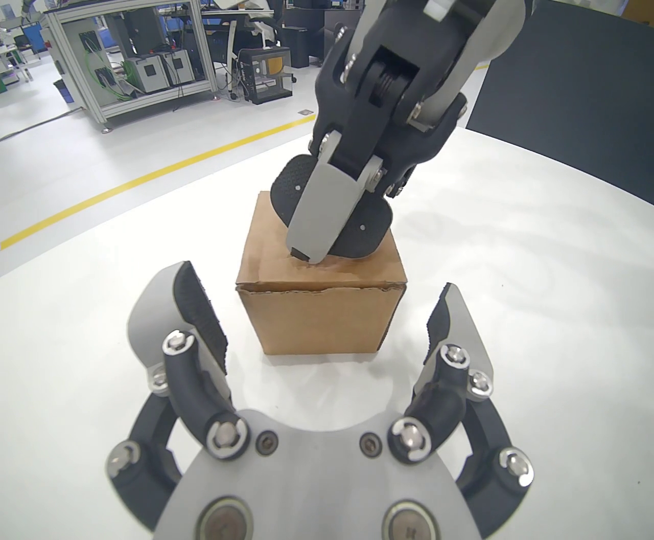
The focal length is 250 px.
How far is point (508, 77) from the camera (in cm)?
72.0
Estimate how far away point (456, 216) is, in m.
0.276
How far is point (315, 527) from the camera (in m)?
0.043
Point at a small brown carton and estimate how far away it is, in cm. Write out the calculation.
Position in the image: (320, 301)
Endpoints: (240, 266), (396, 307)
Size in pixels = sqrt((396 - 240)^2 + (307 - 266)^2) = 161 px
Physical size: about 8.2 cm
Depth = focal length * physical size / size in pixels = 250 * 8.2 / 161 = 12.7 cm
